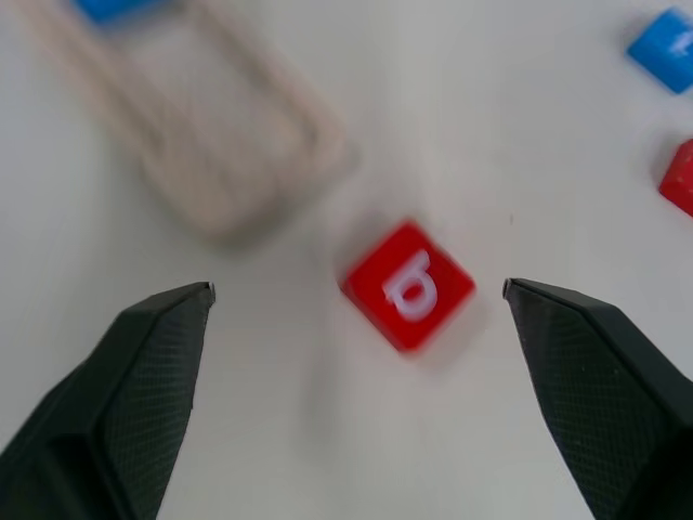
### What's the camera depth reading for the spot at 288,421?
Approximately 5.1 in

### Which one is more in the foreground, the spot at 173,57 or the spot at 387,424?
The spot at 387,424

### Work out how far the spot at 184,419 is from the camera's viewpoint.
Approximately 3.3 in

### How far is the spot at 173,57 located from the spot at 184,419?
Approximately 5.3 in

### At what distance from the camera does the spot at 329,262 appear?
Approximately 5.8 in

